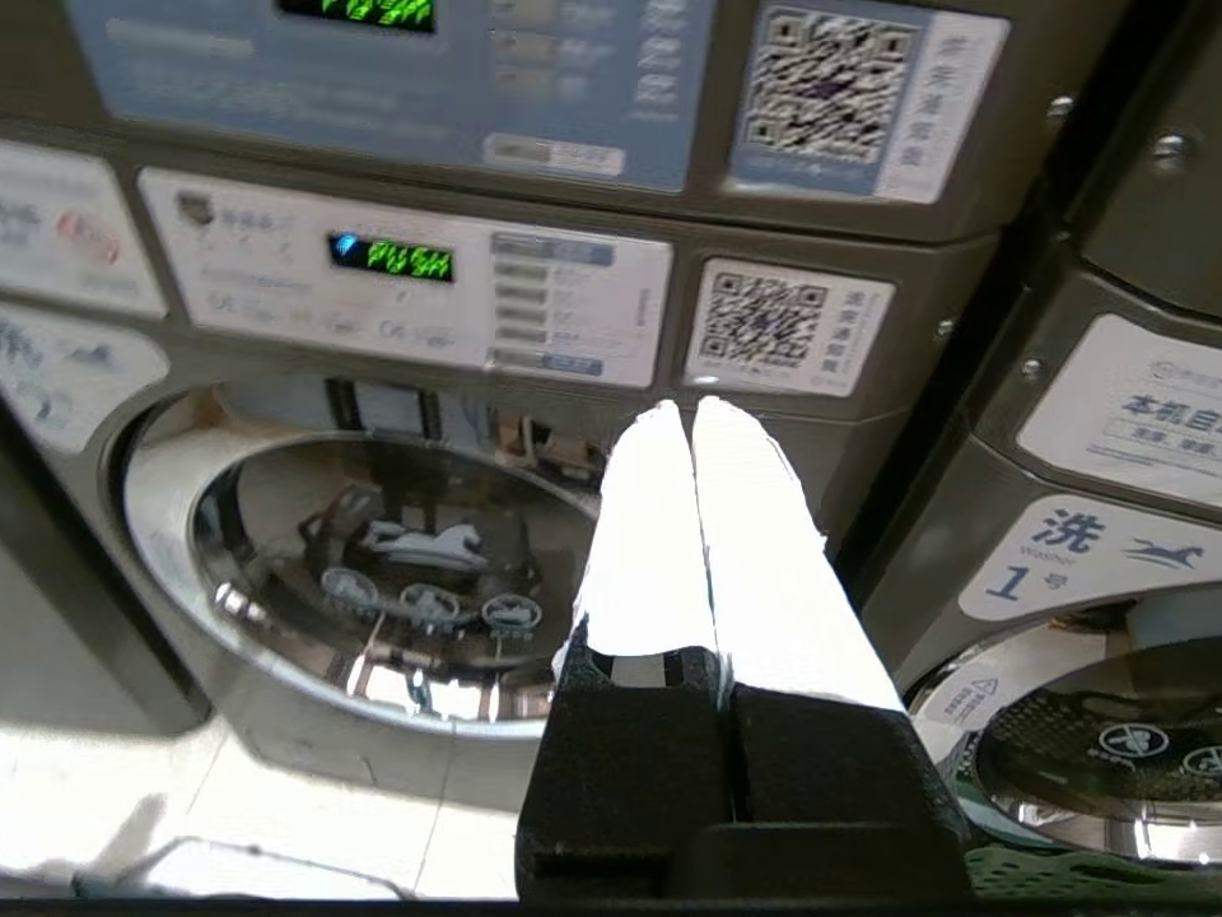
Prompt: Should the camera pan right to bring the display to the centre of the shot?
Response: no

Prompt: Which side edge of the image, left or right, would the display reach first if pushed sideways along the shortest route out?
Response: left

